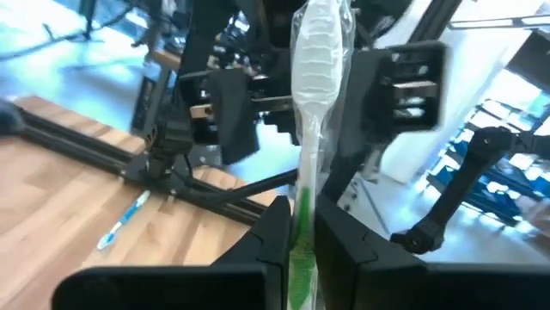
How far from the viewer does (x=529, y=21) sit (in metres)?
2.98

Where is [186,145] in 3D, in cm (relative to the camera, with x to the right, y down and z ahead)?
(-18.3, -2.5, 56.5)

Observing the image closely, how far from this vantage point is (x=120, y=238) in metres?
0.46

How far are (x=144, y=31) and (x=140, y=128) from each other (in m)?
2.48

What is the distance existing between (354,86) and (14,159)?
62.7 centimetres

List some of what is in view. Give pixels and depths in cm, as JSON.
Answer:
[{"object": "plastic-wrapped green-and-white toothbrush", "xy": [311, 112], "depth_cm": 9.7}]

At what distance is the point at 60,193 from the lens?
481 mm

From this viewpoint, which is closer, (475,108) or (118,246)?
(118,246)

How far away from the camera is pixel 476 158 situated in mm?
548

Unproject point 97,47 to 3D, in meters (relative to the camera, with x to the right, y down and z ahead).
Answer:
(-2.508, -1.534, 3.850)

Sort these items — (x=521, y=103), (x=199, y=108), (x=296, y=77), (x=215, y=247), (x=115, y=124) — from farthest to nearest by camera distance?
1. (x=521, y=103)
2. (x=115, y=124)
3. (x=215, y=247)
4. (x=199, y=108)
5. (x=296, y=77)

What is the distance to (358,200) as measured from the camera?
3317 millimetres

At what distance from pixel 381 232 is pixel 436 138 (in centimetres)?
229.5

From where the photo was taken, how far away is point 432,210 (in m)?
0.64

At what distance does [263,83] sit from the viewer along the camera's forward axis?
202 mm

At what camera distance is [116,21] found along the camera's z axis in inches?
158.58

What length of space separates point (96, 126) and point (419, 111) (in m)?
0.77

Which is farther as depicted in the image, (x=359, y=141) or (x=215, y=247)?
(x=215, y=247)
